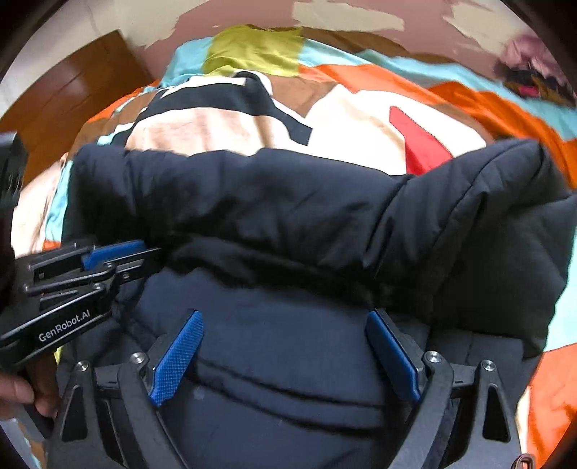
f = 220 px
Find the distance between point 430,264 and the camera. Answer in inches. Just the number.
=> 3.6
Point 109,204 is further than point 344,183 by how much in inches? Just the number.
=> 1.3
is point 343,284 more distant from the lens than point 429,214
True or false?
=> true
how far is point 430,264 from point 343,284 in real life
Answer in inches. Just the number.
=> 1.9
